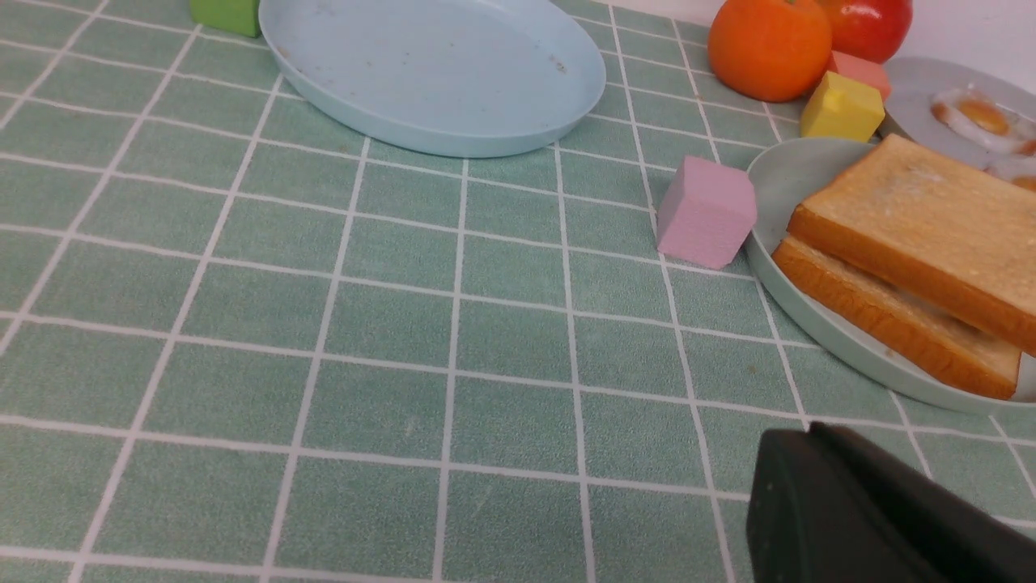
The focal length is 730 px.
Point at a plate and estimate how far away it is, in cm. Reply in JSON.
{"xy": [462, 78], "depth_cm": 42.8}
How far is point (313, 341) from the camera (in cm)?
27.7
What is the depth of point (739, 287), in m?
0.36
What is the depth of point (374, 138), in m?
0.38
